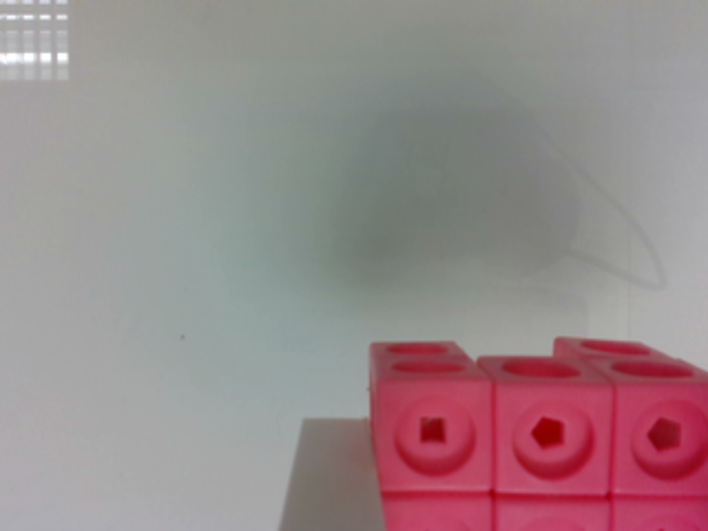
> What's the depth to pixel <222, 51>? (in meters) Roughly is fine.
0.19
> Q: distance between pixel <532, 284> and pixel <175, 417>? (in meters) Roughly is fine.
0.11
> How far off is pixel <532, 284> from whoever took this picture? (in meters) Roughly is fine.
0.20
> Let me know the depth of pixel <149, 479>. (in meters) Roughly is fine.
0.20
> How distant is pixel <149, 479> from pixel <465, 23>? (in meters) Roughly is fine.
0.16
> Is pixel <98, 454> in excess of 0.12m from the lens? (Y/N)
Y.
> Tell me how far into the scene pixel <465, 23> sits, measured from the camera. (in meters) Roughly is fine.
0.20
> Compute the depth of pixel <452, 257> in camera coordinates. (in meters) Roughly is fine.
0.20
